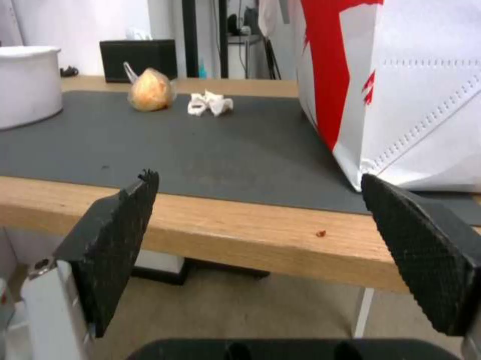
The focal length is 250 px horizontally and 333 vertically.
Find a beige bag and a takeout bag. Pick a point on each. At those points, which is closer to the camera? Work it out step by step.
Beige bag: pixel (153, 93), depth ≈ 49.3 cm
Takeout bag: pixel (390, 68), depth ≈ 22.4 cm
Depths: 22.4 < 49.3
Answer: takeout bag
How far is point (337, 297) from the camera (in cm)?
113.9
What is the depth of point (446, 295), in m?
0.075
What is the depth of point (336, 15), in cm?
24.3
